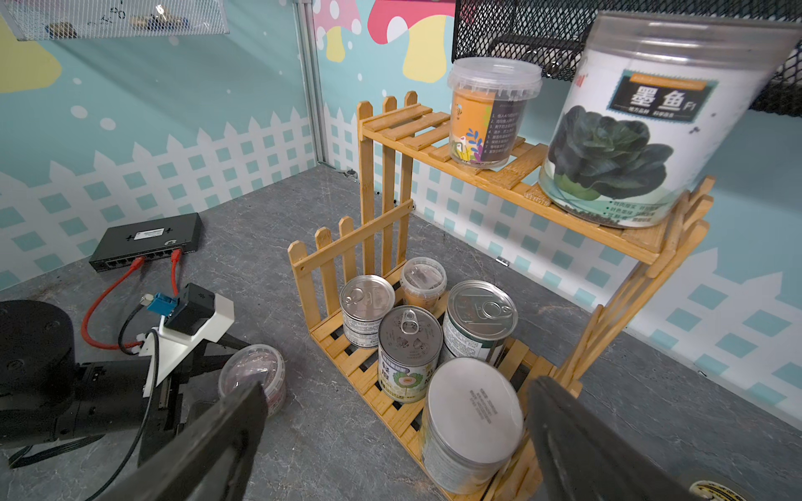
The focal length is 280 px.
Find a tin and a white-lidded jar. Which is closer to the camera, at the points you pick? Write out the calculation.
Tin: at (410, 332), depth ≈ 33.0 cm
White-lidded jar: at (472, 430), depth ≈ 24.1 cm
Compare the depths: 24.1 < 33.0
Answer: white-lidded jar
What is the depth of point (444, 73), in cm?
53.5
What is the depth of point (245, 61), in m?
0.65
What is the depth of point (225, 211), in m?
0.66
